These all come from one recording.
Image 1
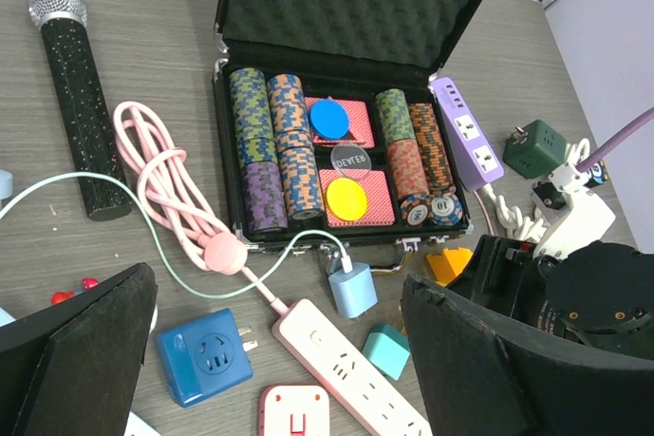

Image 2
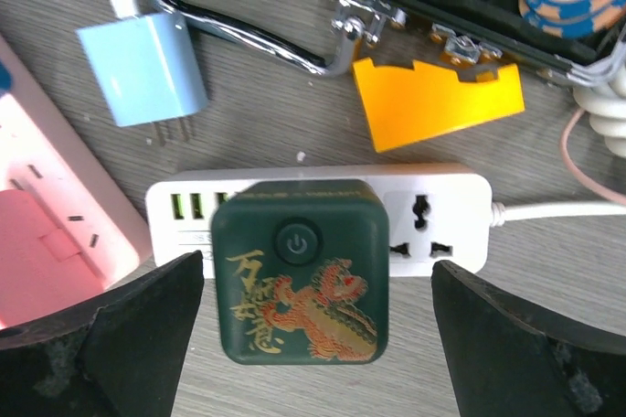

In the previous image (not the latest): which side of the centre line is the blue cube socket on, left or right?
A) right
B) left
B)
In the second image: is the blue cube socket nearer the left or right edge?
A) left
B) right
A)
